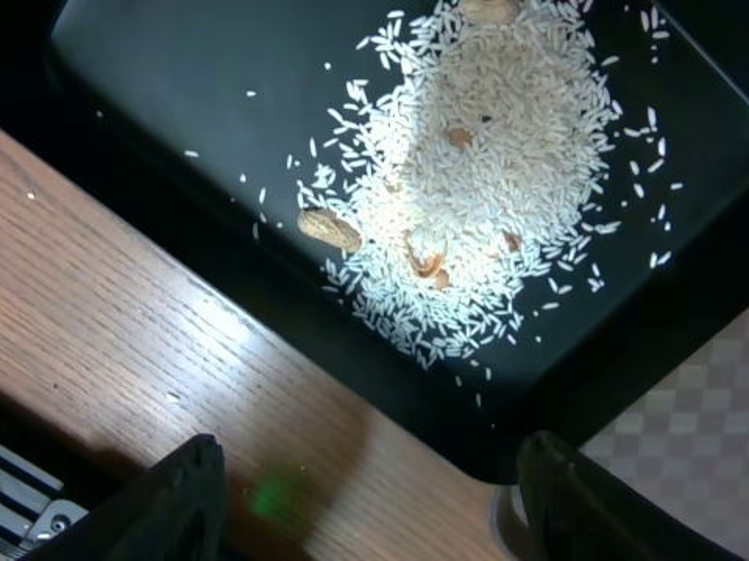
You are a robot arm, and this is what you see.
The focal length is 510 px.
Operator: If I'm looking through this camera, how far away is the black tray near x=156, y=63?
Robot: ~19.6 cm.
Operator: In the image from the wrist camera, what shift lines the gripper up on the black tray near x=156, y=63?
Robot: 8.2 cm left / 6.2 cm up.
